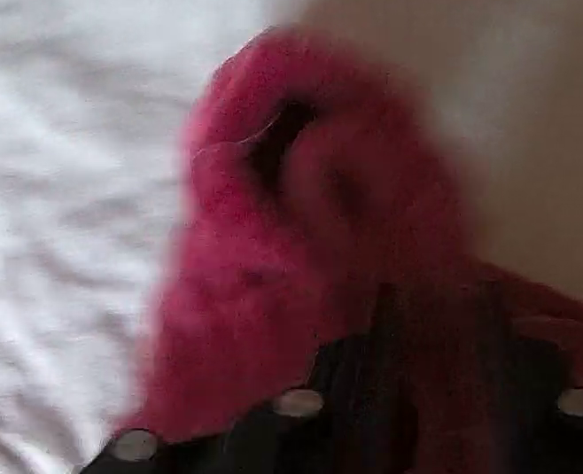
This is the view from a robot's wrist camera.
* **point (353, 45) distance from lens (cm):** 44.0
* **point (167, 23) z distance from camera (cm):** 43.4
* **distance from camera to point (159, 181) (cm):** 40.8
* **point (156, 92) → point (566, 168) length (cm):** 35.7
